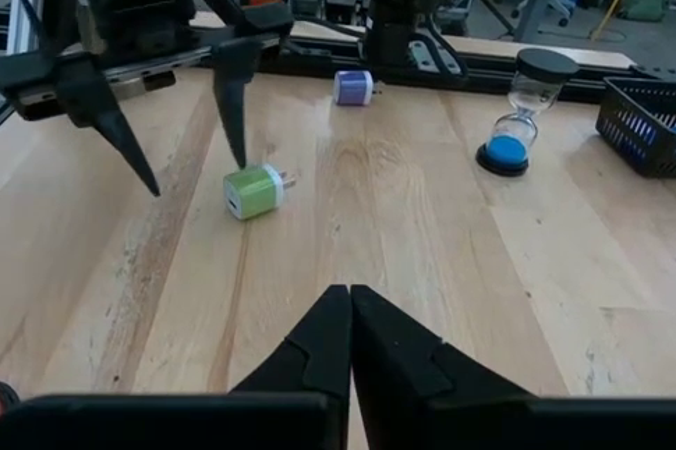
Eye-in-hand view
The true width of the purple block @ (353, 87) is 4 cm.
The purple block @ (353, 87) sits 46 cm from the camera.
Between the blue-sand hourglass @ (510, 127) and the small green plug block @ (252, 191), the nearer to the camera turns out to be the small green plug block.
